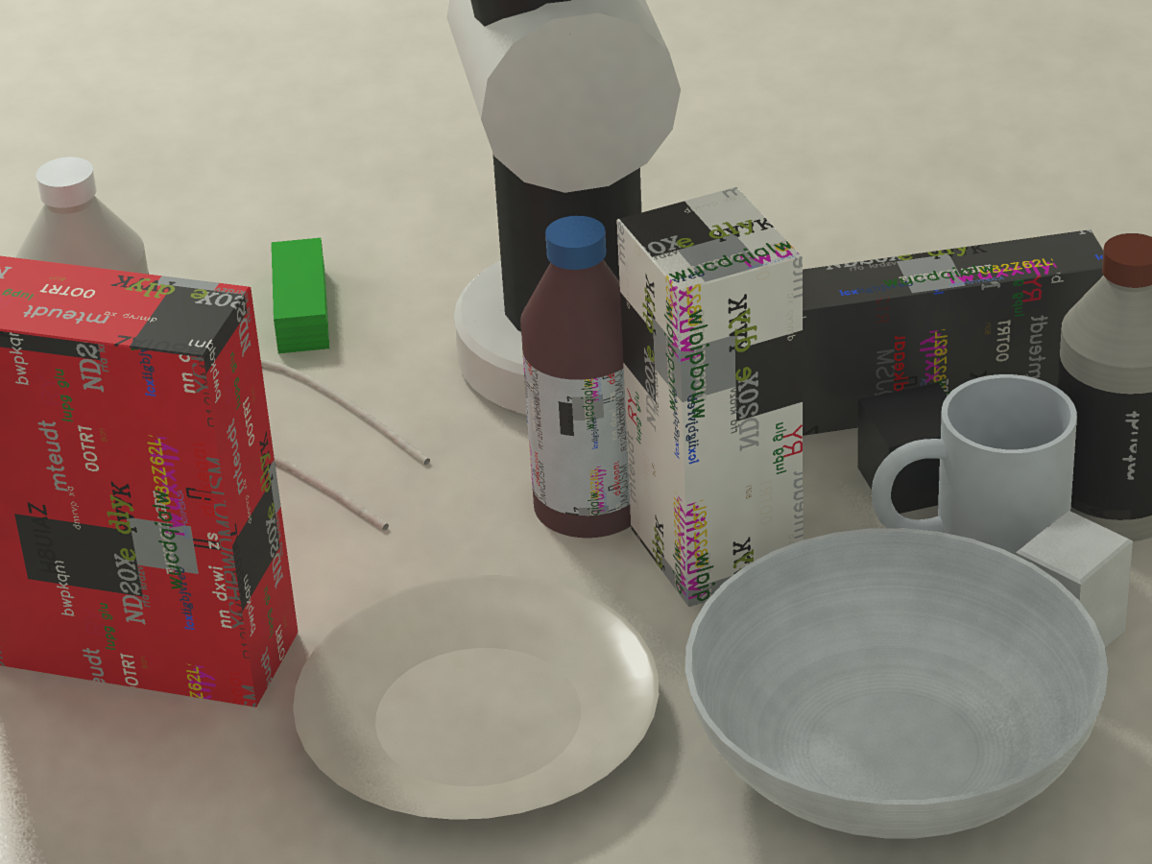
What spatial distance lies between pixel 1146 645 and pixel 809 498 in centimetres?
20.5

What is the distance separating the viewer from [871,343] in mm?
1557

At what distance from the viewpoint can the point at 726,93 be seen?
1893 millimetres

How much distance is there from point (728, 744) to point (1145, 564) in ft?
0.982

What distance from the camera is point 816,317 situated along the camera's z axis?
60.63 inches

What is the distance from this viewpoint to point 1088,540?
4.612ft

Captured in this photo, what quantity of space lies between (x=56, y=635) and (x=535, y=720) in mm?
245

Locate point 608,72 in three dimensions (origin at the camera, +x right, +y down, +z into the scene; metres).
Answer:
(0.017, -0.186, 1.490)

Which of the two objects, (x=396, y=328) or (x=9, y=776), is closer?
(x=9, y=776)

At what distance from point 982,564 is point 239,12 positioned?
2.726 feet

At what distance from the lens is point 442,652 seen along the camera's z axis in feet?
4.746

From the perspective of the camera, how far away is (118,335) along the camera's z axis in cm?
131.6

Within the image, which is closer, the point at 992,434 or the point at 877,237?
the point at 992,434

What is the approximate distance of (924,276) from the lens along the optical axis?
1.555 metres

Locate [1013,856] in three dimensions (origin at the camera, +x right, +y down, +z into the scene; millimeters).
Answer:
(200, 195, 1319)

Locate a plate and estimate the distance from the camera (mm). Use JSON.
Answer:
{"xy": [475, 697], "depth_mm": 1419}

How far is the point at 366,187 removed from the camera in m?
1.820

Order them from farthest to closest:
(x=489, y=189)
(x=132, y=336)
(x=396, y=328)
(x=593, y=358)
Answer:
(x=489, y=189) > (x=396, y=328) > (x=593, y=358) > (x=132, y=336)
